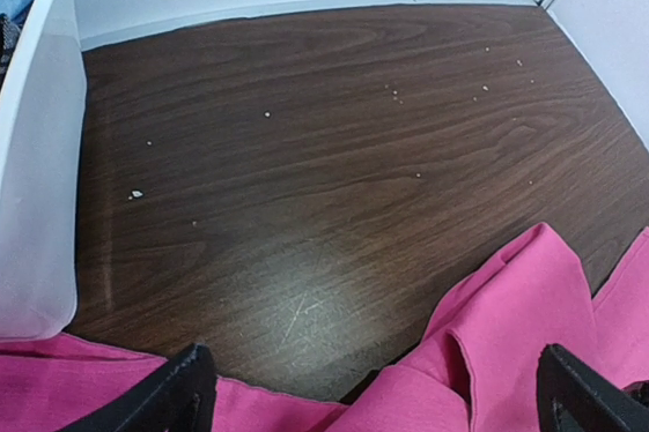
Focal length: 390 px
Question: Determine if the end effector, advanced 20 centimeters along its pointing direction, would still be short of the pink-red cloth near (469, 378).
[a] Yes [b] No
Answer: b

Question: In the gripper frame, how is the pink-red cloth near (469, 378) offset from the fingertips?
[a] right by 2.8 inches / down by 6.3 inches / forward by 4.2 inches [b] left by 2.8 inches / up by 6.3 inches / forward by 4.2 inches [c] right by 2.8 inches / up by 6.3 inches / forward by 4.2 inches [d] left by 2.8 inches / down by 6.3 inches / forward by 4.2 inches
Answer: a

